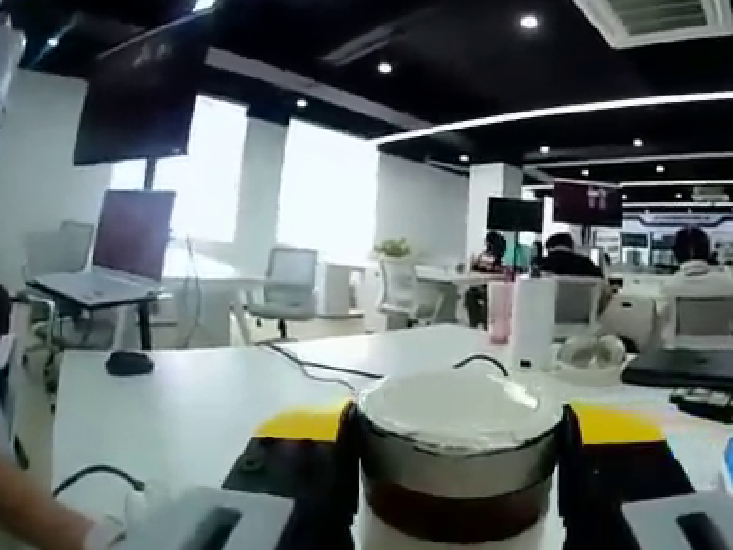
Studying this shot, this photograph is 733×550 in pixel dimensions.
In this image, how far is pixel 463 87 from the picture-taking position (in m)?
4.102

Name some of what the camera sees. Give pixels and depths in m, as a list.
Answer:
- cup lid (458, 429): 0.091 m
- laptop (112, 269): 0.943 m

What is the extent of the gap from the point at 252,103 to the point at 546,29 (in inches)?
142.78

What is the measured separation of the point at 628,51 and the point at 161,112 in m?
3.663

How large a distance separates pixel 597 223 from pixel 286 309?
2643 mm

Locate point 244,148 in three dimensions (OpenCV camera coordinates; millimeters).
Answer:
(-1572, -1506, 4643)

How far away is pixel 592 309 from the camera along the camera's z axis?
6.498 ft

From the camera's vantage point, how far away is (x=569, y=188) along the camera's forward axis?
285.8 centimetres

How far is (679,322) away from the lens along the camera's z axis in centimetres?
161.1

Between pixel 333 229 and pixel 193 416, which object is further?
pixel 333 229

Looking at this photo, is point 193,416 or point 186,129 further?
point 186,129

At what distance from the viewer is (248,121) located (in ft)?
15.275

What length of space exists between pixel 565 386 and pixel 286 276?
2.859 meters

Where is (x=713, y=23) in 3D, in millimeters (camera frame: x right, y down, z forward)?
(2145, -1598, 1422)

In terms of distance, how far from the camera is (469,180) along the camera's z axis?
20.991ft

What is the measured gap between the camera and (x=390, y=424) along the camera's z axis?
0.096 metres

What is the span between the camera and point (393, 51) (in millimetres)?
3540

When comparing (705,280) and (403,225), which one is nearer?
(705,280)
